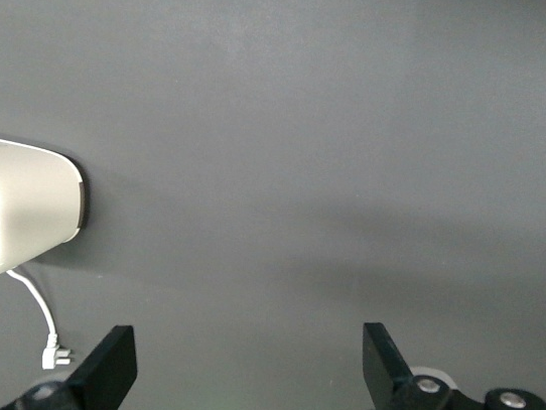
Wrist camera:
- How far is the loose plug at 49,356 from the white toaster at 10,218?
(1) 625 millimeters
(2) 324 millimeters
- 2
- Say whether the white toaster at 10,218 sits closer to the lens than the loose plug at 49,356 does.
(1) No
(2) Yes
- 2
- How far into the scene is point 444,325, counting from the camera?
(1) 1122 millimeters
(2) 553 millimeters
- 2
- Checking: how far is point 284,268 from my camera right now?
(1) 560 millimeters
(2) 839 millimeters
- 1
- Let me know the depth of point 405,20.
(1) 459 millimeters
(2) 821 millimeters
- 1
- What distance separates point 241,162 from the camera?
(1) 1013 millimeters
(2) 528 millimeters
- 2
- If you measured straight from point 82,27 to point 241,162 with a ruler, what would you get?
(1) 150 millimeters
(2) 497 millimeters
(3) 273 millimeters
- 3
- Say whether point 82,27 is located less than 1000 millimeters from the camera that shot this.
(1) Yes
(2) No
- 1
